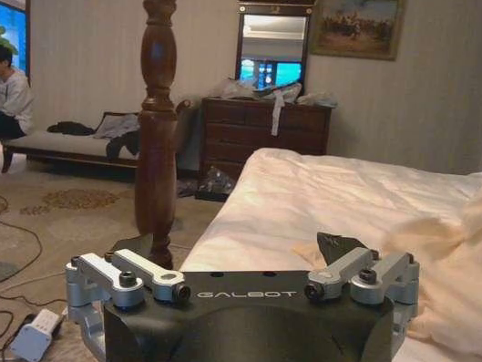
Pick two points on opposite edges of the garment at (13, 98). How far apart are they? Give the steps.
Real span: about 35.9 cm
Endpoints: (3, 112), (27, 81)
Apparent span = sqrt((27 - 3)^2 + (112 - 81)^2) = 39 px
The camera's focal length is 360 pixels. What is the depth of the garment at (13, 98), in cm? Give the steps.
Distance = focal length * real span / apparent span = 360 * 35.9 / 39 = 331.4 cm
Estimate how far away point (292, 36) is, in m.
3.614
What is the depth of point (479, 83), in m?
3.449
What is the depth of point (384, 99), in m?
3.610
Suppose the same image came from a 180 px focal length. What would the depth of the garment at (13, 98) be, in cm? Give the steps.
Distance = focal length * real span / apparent span = 180 * 35.9 / 39 = 165.7 cm
